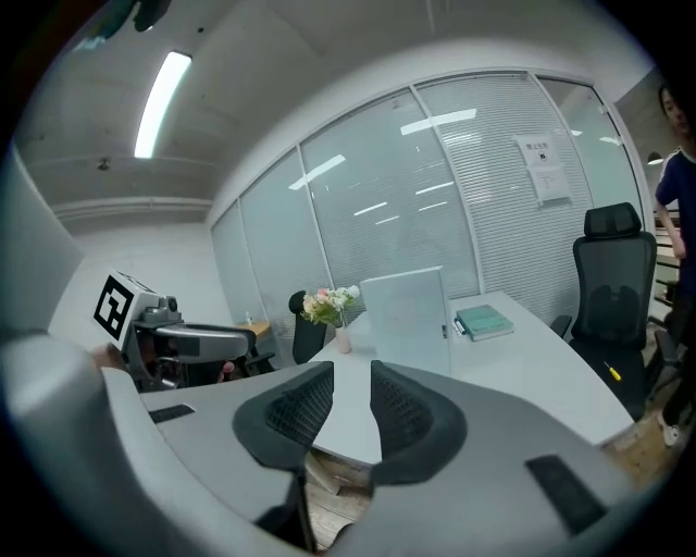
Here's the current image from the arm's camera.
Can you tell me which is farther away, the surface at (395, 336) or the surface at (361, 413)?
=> The surface at (395, 336)
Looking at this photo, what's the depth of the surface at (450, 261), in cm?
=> 102.4 cm
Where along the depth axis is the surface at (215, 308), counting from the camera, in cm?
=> 225.0 cm
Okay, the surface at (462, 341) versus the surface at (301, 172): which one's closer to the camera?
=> The surface at (462, 341)
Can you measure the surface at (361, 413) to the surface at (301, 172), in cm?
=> 176.8 cm
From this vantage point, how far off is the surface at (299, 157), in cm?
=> 133.3 cm
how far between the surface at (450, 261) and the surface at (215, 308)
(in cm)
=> 321.7 cm
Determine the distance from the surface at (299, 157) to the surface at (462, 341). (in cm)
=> 186.8 cm
